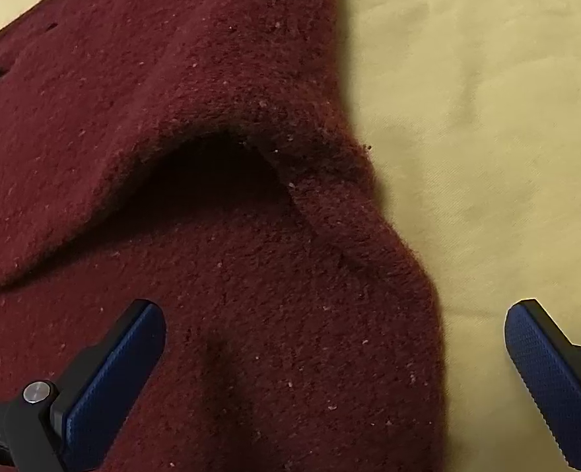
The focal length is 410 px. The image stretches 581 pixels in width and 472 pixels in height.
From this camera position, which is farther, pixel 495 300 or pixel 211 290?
pixel 211 290

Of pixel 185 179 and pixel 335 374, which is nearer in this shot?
pixel 335 374

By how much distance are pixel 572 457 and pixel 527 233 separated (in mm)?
76

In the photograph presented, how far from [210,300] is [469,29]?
0.14 meters

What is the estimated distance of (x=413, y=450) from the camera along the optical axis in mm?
112

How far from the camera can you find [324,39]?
5.45 inches

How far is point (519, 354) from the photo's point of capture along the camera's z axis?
0.10 metres

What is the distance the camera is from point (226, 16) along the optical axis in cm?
13.4

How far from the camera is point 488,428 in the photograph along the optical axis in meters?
0.11

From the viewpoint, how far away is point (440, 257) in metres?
0.13

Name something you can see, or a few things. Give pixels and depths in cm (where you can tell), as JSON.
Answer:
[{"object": "yellow printed cloth", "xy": [577, 61], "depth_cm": 11.8}, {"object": "maroon knit garment", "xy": [189, 142]}]

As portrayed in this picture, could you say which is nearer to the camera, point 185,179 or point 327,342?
point 327,342

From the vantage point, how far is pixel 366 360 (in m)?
0.12

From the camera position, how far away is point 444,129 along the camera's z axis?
0.13m

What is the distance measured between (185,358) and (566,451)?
12.5 centimetres

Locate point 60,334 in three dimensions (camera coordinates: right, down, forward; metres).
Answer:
(-0.110, 0.049, 0.169)

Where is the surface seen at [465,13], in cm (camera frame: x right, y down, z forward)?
(7.0, -8.9, 13.7)

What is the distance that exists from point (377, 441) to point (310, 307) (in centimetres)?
5.0
